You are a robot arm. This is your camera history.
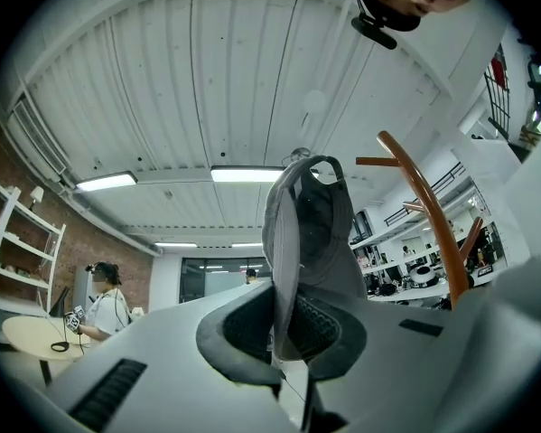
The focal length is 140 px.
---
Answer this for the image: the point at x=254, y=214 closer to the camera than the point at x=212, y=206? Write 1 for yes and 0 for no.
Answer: 0
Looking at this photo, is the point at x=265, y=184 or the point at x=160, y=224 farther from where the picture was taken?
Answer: point at x=160, y=224
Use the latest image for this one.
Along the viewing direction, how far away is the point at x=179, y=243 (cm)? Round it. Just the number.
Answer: 320
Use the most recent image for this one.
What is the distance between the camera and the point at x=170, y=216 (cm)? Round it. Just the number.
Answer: 264
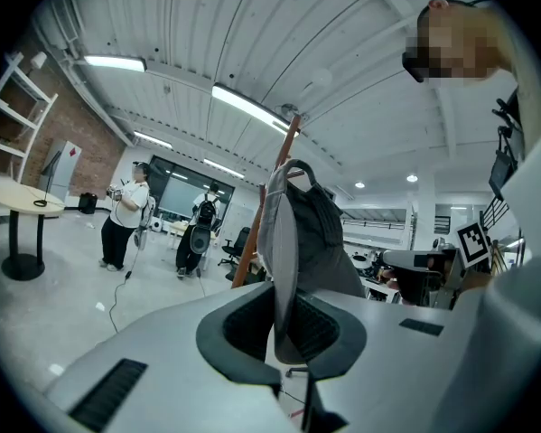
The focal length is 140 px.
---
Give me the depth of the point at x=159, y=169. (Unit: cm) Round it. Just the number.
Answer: 397
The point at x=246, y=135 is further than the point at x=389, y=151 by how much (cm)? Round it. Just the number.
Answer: 92
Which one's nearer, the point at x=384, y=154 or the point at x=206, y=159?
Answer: point at x=384, y=154
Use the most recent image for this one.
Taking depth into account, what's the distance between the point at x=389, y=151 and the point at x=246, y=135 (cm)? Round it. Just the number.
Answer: 261
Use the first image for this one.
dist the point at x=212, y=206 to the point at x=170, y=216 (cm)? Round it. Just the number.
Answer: 113
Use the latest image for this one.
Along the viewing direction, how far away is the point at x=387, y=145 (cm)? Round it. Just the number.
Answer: 151
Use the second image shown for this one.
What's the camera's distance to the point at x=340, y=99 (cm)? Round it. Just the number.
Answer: 120
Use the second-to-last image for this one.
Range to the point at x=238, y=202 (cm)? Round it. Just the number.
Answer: 248
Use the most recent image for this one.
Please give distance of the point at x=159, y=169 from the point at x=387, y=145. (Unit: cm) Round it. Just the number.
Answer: 626
